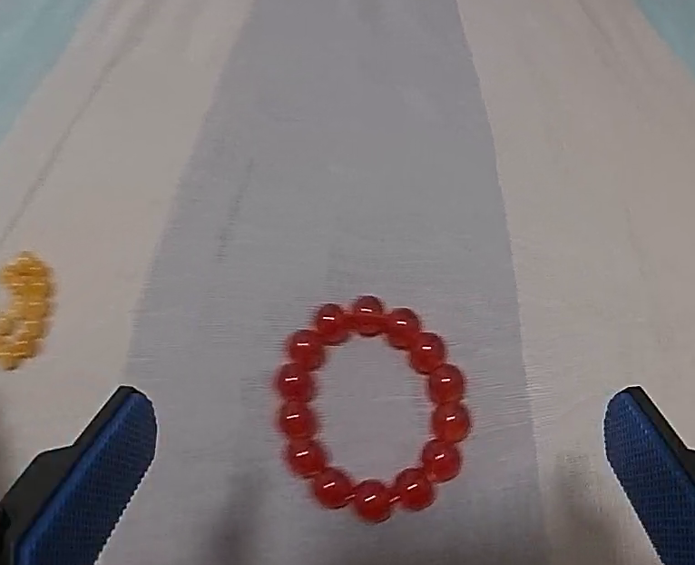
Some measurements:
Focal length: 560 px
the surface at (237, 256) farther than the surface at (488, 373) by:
38mm
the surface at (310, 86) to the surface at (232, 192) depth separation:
42mm
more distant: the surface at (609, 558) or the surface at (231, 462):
the surface at (231, 462)
